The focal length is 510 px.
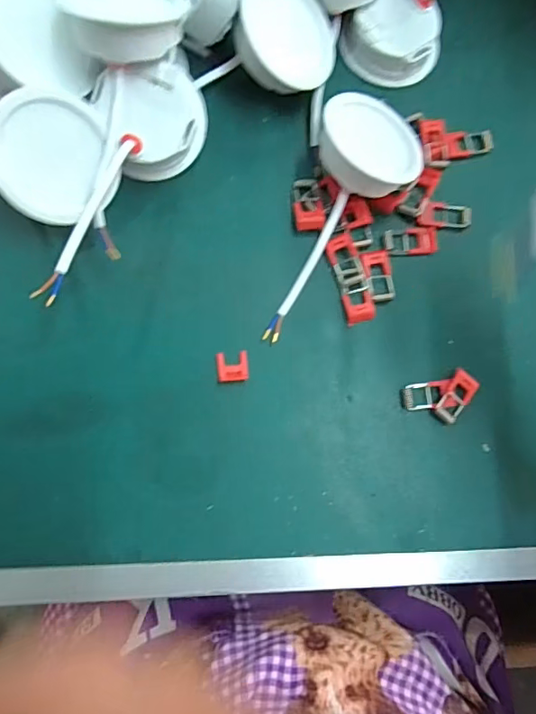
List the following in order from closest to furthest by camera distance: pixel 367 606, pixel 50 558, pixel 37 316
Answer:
pixel 50 558
pixel 37 316
pixel 367 606

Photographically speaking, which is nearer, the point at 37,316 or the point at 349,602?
the point at 37,316

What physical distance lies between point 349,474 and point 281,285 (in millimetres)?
133

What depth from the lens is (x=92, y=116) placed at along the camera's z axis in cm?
32.1

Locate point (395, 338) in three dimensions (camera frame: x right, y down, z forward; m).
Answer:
(0.087, -0.011, 0.346)

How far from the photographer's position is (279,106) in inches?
14.69

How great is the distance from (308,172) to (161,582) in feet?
1.13

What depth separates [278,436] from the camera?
0.33 metres

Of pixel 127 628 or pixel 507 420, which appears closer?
pixel 507 420

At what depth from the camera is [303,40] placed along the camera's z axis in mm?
359

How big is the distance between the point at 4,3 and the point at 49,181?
0.09 m

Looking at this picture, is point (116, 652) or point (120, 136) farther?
point (116, 652)

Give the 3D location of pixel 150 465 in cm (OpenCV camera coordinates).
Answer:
(-7.2, 6.8, 31.4)

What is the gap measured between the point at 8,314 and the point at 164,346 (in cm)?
9.9

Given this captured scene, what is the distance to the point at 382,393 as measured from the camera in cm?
33.6

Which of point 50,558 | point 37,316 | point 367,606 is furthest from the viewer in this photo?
point 367,606

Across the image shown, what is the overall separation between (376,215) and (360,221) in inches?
0.58

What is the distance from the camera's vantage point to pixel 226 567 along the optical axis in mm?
443

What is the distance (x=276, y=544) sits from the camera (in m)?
0.31

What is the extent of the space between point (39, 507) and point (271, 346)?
6.84 inches

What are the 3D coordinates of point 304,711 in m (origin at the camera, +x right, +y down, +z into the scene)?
(0.023, 0.216, 0.292)

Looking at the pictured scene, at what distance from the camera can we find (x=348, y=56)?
0.39 m

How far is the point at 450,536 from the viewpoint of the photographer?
12.64 inches
